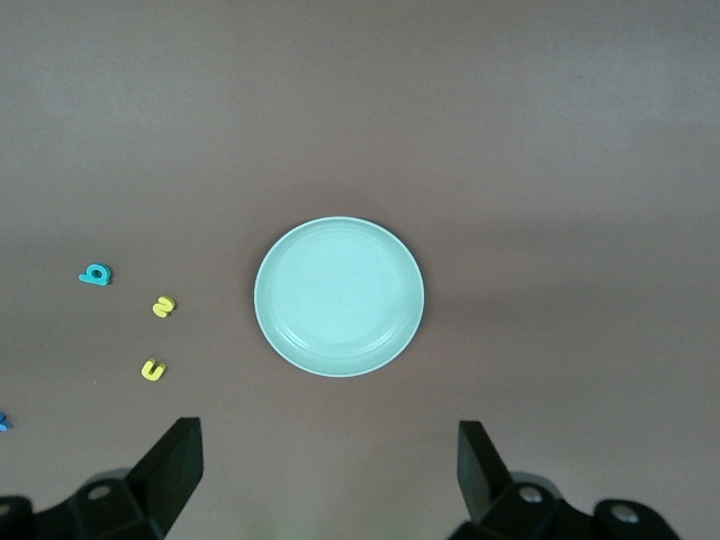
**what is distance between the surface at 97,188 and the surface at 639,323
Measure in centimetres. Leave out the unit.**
67.8

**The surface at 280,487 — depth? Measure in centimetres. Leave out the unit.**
60.9

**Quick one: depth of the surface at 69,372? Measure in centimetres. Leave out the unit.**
54.9

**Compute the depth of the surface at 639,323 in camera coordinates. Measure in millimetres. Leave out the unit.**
555

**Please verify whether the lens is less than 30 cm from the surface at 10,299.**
no

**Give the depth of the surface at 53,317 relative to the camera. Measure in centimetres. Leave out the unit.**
52.8

